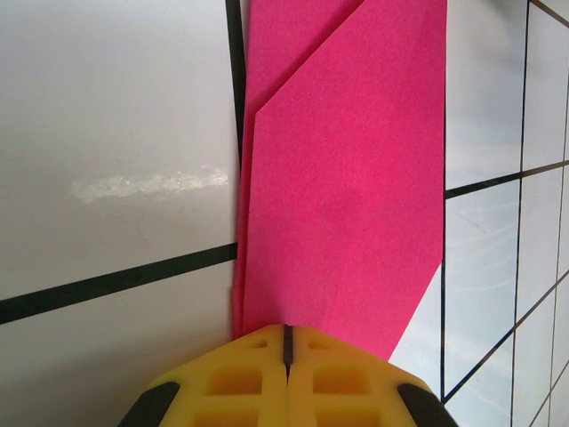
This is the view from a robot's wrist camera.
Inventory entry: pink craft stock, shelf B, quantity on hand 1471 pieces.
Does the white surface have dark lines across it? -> Yes, it does.
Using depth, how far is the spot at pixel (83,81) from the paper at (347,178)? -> roughly 7.2 cm
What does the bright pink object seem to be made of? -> It seems to be made of folded paper.
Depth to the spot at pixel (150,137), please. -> roughly 7.0 cm
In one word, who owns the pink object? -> I can't tell who owns it from the photo.
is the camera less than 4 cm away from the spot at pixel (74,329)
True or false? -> false
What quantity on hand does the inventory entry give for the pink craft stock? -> 1471 pieces
